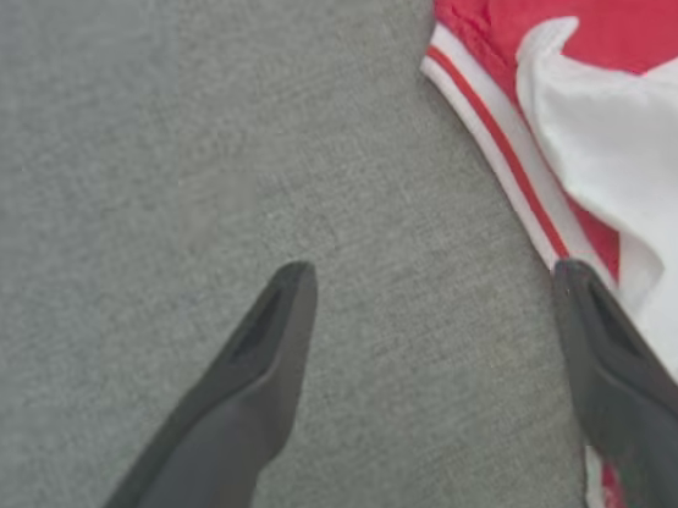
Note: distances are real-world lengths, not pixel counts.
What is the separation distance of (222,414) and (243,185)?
0.367 ft

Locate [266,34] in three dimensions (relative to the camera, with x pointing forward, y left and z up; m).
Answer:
(0.188, 0.022, 0.069)

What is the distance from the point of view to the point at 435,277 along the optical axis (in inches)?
6.70

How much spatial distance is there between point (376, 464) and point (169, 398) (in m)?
0.06

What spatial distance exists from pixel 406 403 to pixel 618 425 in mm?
93

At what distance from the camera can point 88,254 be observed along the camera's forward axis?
17.8 cm

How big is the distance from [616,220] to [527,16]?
0.07 metres

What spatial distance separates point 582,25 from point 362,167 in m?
0.08

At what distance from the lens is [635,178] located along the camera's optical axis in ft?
0.51

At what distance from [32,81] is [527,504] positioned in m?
0.19

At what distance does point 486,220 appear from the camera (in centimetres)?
17.2

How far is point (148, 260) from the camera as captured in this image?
0.579 ft

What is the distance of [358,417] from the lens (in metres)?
0.17

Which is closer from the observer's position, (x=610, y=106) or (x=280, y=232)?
(x=610, y=106)

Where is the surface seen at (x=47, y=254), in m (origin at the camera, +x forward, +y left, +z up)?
(0.179, 0.082, 0.000)

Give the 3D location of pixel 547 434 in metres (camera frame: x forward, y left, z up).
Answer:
(0.163, -0.059, -0.051)

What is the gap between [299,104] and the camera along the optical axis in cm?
18.3

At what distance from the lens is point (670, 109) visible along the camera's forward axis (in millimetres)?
150

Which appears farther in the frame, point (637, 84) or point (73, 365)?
point (73, 365)

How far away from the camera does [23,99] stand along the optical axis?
7.48 inches
